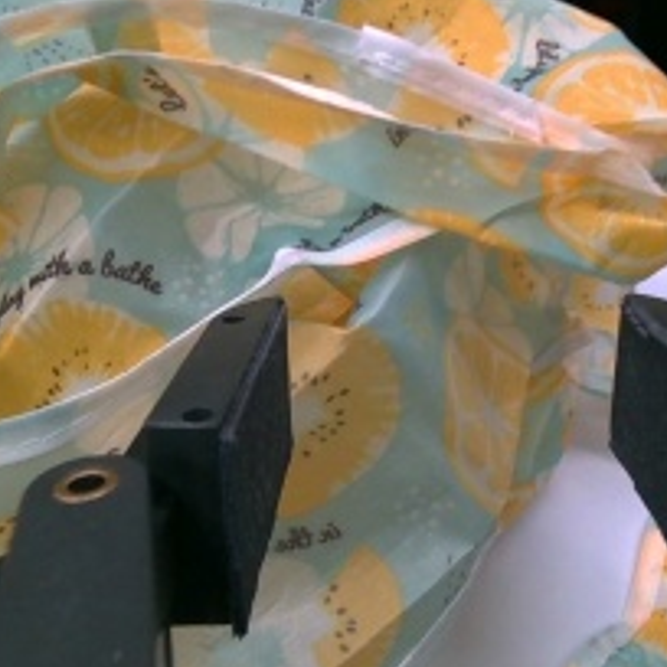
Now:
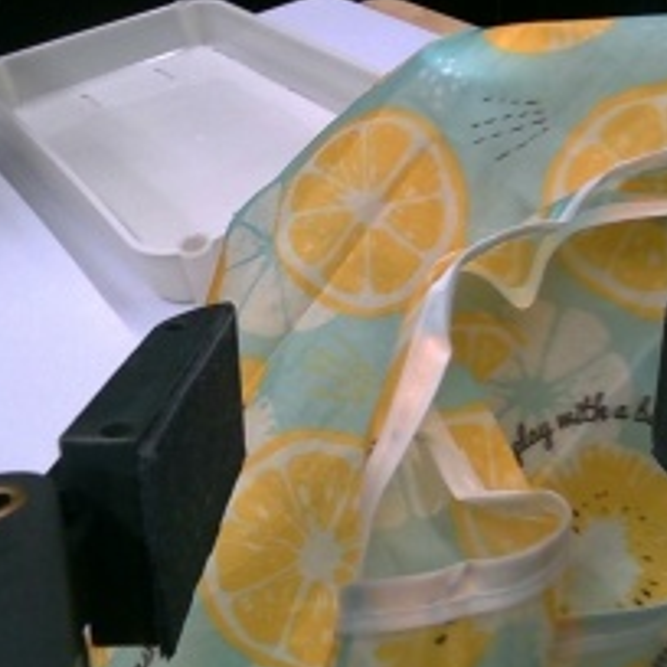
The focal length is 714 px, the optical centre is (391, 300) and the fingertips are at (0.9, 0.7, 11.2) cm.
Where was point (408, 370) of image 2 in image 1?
out of view
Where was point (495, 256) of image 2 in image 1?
out of view
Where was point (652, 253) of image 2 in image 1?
[124, 127]
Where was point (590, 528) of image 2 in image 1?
[72, 385]
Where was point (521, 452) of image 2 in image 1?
out of view
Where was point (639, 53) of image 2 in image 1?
out of view
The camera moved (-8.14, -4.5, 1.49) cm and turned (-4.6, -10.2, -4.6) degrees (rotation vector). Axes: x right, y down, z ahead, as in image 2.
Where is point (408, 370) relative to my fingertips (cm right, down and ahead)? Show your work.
Match in image 1: out of view, so can't triangulate
Estimated depth ≈ 12.6 cm
Right of the camera = (x - centre x) · depth / focal length = (408 - 391) · 12.6 / 714 = 0.3 cm
Down from the camera = (y - centre y) · depth / focal length = (370 - 300) · 12.6 / 714 = 1.2 cm
Offset = (right, down, depth) - fingertips = (0.3, 1.2, 12.6) - (0.9, 0.7, 11.2) = (-0.6, 0.5, 1.4) cm
Between the fingers? maybe
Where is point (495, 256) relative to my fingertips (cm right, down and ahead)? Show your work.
Match in image 1: out of view, so can't triangulate
Estimated depth ≈ 14.0 cm
Right of the camera = (x - centre x) · depth / focal length = (495 - 391) · 14.0 / 714 = 2.0 cm
Down from the camera = (y - centre y) · depth / focal length = (256 - 300) · 14.0 / 714 = -0.9 cm
Offset = (right, down, depth) - fingertips = (2.0, -0.9, 14.0) - (0.9, 0.7, 11.2) = (1.1, -1.6, 2.8) cm
Between the fingers? no
